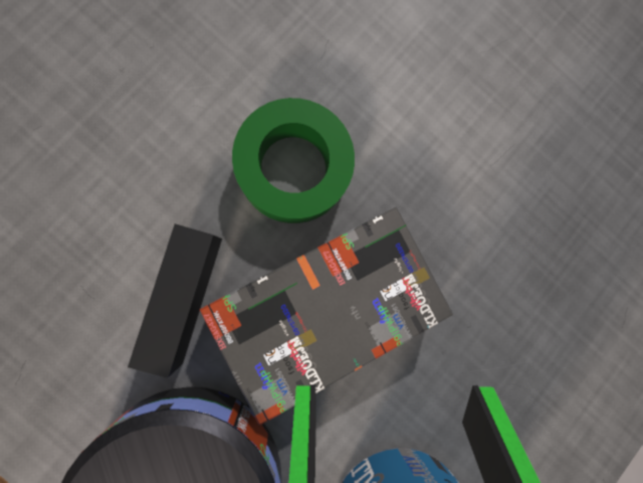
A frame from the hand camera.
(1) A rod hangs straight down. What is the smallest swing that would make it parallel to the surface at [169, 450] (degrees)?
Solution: 90
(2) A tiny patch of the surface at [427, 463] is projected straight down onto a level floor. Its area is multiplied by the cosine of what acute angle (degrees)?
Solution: 90
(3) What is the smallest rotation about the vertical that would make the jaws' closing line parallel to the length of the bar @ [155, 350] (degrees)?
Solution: 74
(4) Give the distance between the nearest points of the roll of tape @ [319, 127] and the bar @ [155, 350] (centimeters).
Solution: 2.2
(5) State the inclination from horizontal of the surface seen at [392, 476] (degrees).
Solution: 90
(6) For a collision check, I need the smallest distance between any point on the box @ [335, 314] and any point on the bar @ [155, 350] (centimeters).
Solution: 0.4
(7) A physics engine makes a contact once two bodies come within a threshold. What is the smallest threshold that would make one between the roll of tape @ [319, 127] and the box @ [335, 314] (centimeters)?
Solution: 1.3
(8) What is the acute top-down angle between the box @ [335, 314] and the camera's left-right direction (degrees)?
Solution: 28
